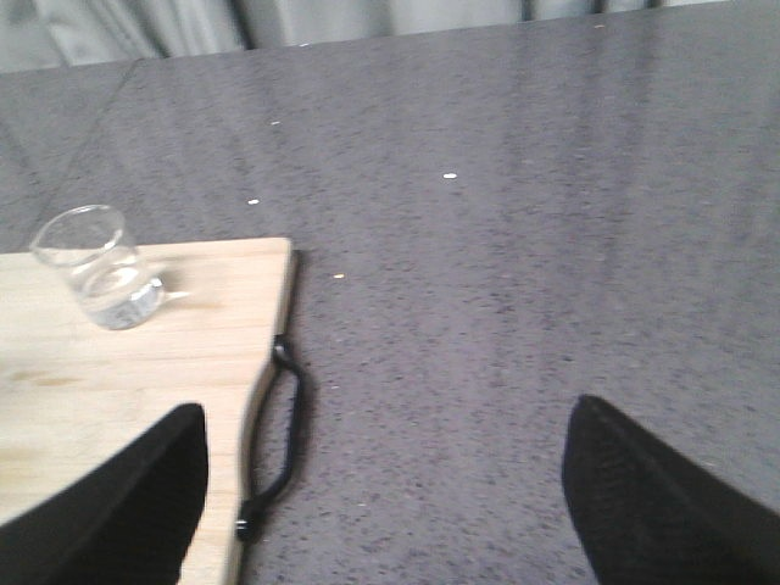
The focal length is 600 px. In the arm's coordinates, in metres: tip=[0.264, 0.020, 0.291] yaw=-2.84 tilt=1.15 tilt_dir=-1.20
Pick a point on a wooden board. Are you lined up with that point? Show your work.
Wooden board: at (85, 386)
Going straight down, the gripper lands: below the image
Offset right in the image ≈ -0.197 m
Offset up in the image ≈ 0.140 m
Image right, in the arm's axes = (cos(yaw), sin(yaw)) = (cos(-2.84), sin(-2.84)) = (-0.955, -0.297)
Image up, in the arm's axes = (-sin(yaw), cos(yaw)) = (0.297, -0.955)
Move = offset right × image right + offset up × image up = -0.197 × (-0.955, -0.297) + 0.140 × (0.297, -0.955) = (0.230, -0.075) m
New position = tip + move = (0.264, 0.020) + (0.230, -0.075) = (0.494, -0.055) m
Distance to move = √(0.230² + (-0.075)²) = 0.242 m
Lined up (within 0.02 m)? 0.242 ≥ 0.02, so no
